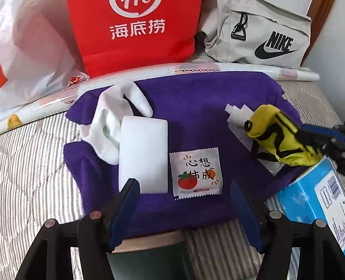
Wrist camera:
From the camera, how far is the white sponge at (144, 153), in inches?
~6.6 in
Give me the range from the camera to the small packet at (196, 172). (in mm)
~200 mm
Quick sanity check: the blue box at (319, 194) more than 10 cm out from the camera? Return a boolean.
True
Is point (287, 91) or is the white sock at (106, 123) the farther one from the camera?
Point (287, 91)
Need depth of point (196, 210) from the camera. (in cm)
~17.5 cm
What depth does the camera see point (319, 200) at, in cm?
~13.2 cm
